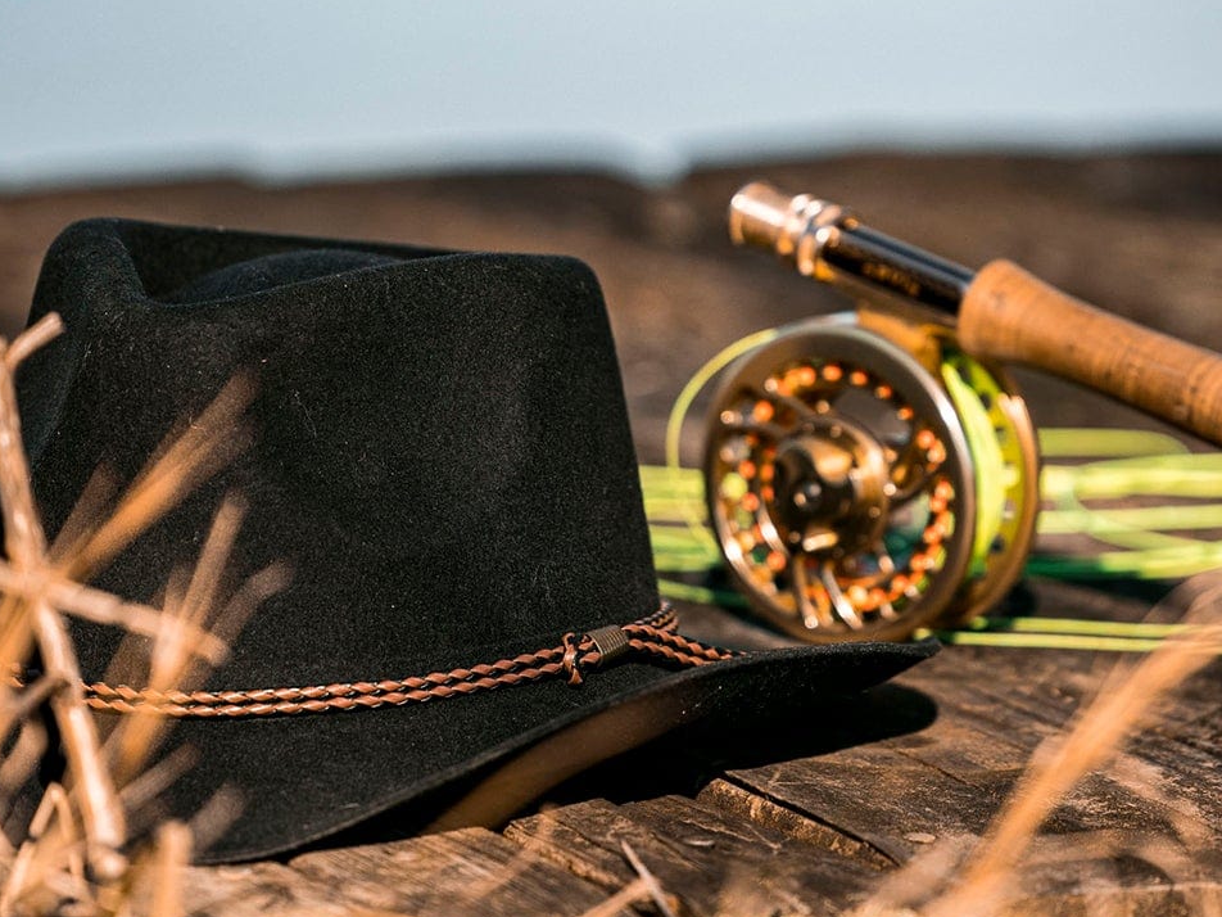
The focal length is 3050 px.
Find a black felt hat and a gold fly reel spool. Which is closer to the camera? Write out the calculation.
Black felt hat: pixel (370, 538), depth ~ 77.1 cm
Gold fly reel spool: pixel (869, 478), depth ~ 97.1 cm
Comparison: 77.1 < 97.1
Answer: black felt hat
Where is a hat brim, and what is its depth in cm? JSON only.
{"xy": [245, 755], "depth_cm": 75.8}
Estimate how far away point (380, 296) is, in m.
0.783
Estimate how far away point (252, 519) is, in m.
0.765
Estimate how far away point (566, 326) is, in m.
0.809
